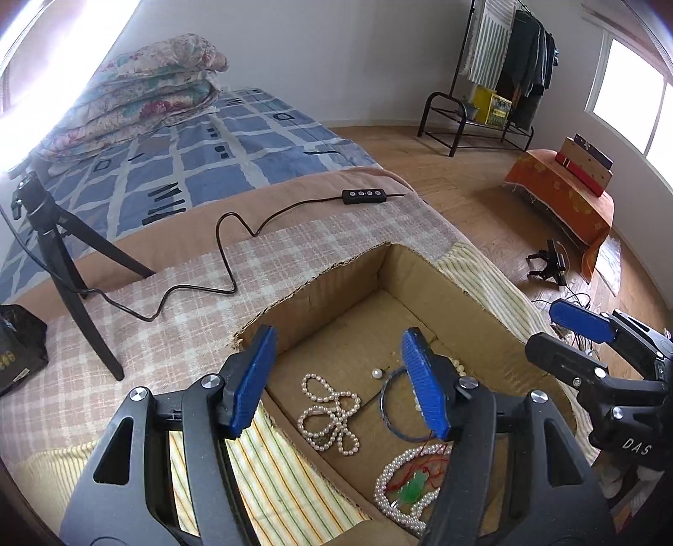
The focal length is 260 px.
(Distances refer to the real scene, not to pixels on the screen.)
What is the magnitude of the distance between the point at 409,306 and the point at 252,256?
0.180 metres

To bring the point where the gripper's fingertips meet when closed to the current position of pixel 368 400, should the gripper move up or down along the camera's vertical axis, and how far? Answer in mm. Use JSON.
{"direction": "down", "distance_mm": 76}

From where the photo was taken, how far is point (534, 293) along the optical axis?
75.7 cm

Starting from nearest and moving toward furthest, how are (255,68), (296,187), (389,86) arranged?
(296,187), (255,68), (389,86)

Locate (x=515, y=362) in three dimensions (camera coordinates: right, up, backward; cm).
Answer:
(15.8, -8.7, -18.0)

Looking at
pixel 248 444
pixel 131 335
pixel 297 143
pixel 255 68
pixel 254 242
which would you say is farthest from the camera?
pixel 255 68

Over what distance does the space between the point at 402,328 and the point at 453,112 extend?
1.839 m

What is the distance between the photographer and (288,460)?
15.3cm

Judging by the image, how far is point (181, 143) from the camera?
0.542 metres

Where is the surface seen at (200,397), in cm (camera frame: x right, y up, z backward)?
(-4.2, -4.1, -6.5)

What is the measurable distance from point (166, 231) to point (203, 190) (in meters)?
0.129

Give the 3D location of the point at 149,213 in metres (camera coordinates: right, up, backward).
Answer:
(-0.313, 0.085, -0.344)

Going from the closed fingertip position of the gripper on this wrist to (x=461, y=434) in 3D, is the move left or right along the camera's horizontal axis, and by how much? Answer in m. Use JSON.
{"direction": "right", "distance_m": 0.035}

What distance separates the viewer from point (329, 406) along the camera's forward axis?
18.2 cm

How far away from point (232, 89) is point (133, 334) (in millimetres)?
1337

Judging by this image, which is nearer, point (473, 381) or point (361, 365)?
point (473, 381)

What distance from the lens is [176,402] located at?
6.5 centimetres

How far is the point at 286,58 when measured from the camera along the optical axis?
1038 mm

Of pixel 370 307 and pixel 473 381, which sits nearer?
pixel 473 381

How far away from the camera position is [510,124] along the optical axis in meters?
1.957

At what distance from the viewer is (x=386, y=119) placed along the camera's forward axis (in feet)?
5.460

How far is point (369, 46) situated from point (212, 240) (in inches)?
63.24

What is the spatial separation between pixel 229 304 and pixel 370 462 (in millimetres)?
195

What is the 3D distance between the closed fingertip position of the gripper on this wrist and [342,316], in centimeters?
11.0

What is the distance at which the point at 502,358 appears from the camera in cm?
18.9

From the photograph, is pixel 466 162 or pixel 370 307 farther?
pixel 466 162

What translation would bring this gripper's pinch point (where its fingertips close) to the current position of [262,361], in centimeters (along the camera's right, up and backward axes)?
(-2.9, -0.3, 3.6)
